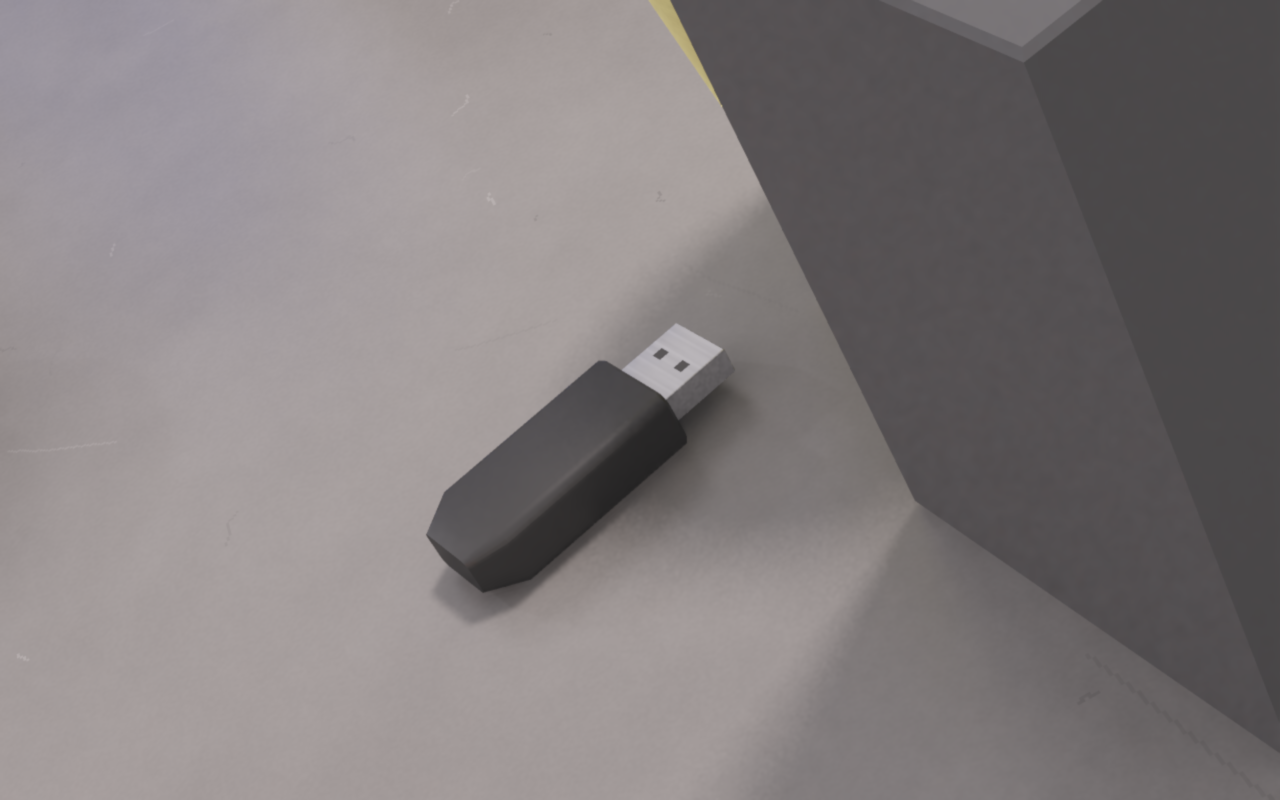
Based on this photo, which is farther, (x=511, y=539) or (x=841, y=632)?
(x=511, y=539)

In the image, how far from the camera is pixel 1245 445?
23.5cm

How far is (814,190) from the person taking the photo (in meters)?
0.266

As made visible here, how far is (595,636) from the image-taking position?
0.320 m

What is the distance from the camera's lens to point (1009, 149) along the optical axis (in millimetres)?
216

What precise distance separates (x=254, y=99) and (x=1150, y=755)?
25.9 centimetres

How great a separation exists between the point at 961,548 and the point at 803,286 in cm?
6.5

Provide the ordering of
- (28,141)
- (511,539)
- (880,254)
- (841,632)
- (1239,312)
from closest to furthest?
(1239,312) → (880,254) → (841,632) → (511,539) → (28,141)

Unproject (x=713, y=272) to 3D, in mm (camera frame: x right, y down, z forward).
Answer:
(11, -19, 368)

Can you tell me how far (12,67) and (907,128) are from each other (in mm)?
340

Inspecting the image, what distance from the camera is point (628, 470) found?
0.335m

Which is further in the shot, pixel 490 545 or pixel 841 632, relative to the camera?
pixel 490 545

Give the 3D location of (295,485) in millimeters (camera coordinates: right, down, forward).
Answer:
(-53, 13, 373)

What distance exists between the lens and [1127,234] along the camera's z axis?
21.6cm

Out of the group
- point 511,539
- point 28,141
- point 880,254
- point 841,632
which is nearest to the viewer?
point 880,254

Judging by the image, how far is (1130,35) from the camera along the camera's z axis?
0.207 metres

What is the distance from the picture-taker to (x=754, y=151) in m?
0.274

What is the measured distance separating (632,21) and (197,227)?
0.288 feet

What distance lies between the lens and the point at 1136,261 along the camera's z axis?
218 mm

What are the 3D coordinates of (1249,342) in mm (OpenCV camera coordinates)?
(58, -5, 230)

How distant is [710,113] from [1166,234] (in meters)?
0.188

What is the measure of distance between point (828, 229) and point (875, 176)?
0.023 metres
